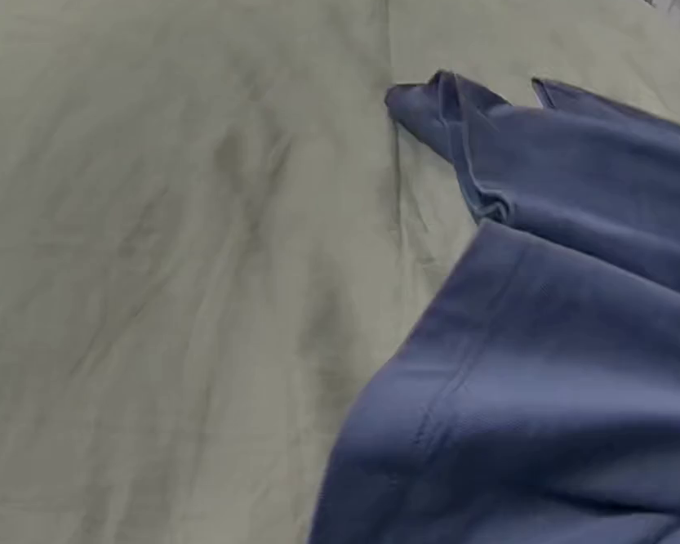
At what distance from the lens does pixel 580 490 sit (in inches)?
5.10

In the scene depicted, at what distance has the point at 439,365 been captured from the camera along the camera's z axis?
0.404ft

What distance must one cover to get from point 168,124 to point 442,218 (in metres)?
0.128

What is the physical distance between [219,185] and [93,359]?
81 millimetres

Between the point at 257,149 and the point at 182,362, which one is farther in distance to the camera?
the point at 257,149

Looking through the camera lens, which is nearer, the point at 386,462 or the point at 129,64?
the point at 386,462

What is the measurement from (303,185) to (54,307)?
9.8 centimetres

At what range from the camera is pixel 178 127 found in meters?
0.200

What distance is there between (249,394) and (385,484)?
0.047 metres

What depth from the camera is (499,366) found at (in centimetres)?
12.9

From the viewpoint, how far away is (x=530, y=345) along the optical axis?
13.1cm

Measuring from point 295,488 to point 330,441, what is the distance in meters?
0.015

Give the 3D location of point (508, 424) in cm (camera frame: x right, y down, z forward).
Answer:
(5.1, 4.3, 12.8)

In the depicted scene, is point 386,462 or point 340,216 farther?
point 340,216

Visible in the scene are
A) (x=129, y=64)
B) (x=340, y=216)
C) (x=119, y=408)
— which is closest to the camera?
(x=119, y=408)

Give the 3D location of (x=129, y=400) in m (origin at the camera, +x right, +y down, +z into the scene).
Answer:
(-0.058, 0.033, 0.115)

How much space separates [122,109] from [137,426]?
6.72 inches

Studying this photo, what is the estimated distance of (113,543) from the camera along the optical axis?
0.090m

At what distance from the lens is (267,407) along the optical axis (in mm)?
116

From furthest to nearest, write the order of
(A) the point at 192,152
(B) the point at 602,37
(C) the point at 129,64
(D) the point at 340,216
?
(B) the point at 602,37 → (C) the point at 129,64 → (A) the point at 192,152 → (D) the point at 340,216

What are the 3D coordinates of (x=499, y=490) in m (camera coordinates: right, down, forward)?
(0.050, 0.065, 0.126)

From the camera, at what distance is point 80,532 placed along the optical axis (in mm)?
90

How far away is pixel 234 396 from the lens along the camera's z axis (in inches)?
4.63
